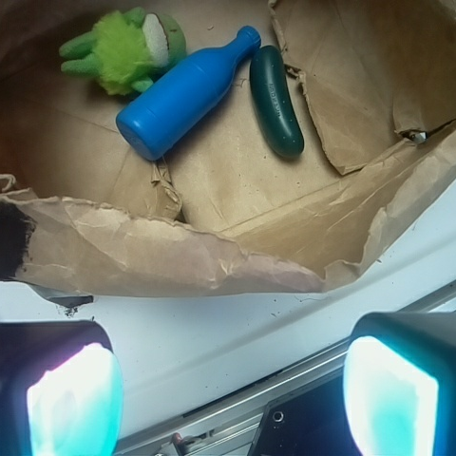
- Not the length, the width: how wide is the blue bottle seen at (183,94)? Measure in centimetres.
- 3.3 centimetres
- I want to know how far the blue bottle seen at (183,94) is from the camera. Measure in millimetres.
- 176 millimetres
